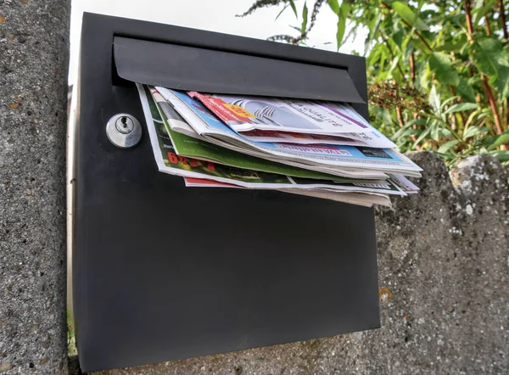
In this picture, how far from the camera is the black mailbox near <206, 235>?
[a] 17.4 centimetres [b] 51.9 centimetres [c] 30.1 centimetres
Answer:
[b]
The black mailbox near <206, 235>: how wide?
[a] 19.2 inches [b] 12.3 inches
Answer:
[b]
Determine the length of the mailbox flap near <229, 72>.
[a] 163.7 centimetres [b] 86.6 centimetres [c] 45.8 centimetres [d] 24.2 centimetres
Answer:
[d]
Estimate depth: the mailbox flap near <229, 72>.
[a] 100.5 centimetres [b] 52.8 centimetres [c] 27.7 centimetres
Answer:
[b]
